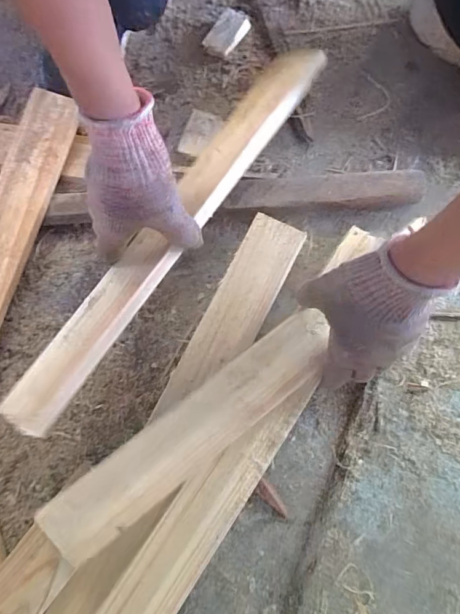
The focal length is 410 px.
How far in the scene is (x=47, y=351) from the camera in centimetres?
39.1

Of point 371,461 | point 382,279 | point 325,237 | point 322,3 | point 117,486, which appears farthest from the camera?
point 322,3

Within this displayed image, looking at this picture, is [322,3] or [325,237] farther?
[322,3]

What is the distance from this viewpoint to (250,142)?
0.430 metres

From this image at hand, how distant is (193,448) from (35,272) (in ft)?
0.938

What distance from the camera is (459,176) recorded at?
50.0 centimetres

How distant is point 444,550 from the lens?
1.355 feet

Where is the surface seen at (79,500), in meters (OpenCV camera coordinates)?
(-0.137, 0.176, 0.373)

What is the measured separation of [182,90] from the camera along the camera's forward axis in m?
0.547

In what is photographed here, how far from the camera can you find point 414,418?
0.446 metres

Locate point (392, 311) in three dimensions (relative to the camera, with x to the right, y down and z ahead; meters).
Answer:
(0.135, 0.004, 0.340)

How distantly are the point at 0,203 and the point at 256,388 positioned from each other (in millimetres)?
358

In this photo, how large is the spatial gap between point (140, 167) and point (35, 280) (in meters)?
0.242

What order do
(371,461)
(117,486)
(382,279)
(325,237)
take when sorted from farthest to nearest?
(325,237), (371,461), (117,486), (382,279)

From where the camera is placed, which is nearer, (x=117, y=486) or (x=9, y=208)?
(x=117, y=486)

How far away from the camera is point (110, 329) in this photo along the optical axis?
0.372 m

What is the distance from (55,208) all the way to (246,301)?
0.826 feet

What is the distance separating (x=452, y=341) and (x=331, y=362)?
16.6 centimetres

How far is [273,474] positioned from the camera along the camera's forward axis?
434 millimetres

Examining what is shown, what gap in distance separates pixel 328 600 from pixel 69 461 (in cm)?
30.1

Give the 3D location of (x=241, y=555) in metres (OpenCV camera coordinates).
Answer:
(0.012, 0.254, 0.420)

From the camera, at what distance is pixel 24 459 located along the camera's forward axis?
449 mm

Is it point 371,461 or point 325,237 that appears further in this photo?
point 325,237
